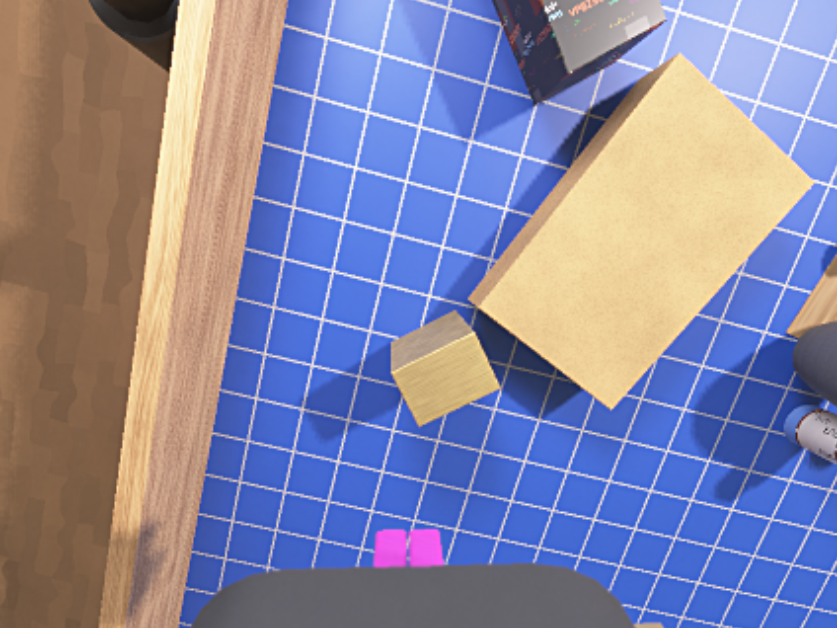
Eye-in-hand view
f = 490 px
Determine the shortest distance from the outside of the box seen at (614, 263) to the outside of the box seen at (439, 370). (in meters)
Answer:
Approx. 0.016 metres.
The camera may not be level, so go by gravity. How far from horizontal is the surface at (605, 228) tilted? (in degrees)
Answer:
Approx. 0°.
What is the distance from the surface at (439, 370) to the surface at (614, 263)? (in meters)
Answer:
Approx. 0.175 metres.
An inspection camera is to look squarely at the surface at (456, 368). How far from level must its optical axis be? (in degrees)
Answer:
Approx. 90°.
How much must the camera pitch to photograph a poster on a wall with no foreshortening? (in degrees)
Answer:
Approx. 81°.
